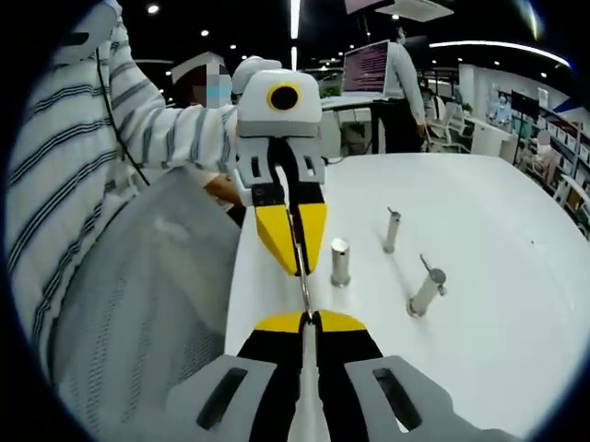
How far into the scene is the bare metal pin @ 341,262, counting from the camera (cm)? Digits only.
20.2
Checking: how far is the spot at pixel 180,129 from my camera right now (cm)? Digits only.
22.2
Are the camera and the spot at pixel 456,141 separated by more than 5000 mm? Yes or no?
No
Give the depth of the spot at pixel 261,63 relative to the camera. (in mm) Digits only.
133
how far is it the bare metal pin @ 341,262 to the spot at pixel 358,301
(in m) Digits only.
0.055
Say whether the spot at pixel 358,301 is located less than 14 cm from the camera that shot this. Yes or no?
No
